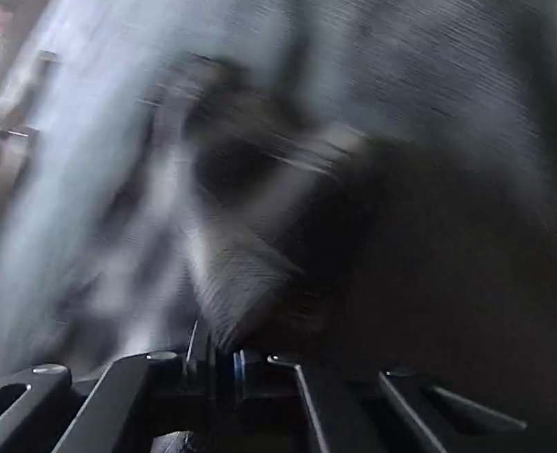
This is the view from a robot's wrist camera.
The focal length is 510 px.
- Need depth of the spot at <443, 420> from the camera. Answer in cm.
= 7.6
- Camera-wise, the spot at <19, 26> or the spot at <353, 423>, which is closer?
= spot at <353, 423>
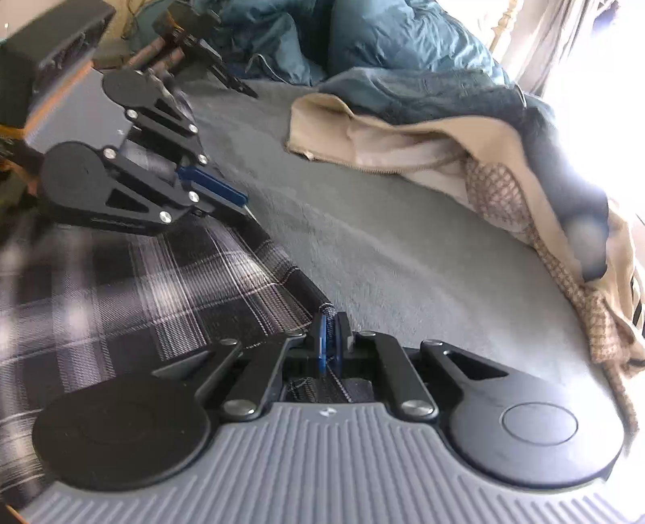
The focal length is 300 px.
- Need depth of the spot at <511, 255> from the camera. Answer in cm.
= 34.7
- Camera-wise, the spot at <194, 181> or the spot at <299, 204>, which is closer?
= spot at <194, 181>
